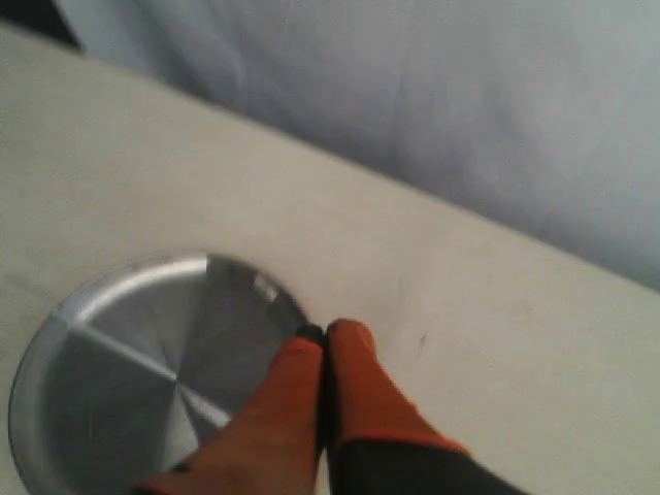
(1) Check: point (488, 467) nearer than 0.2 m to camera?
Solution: no
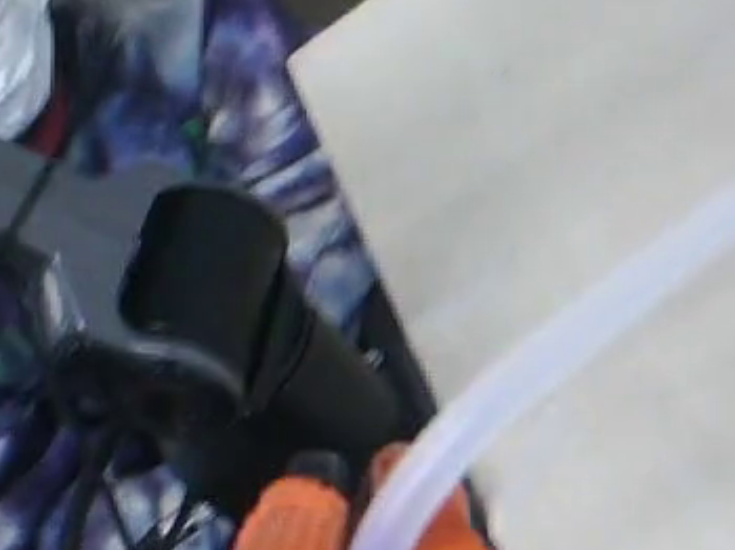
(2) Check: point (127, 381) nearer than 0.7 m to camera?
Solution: yes
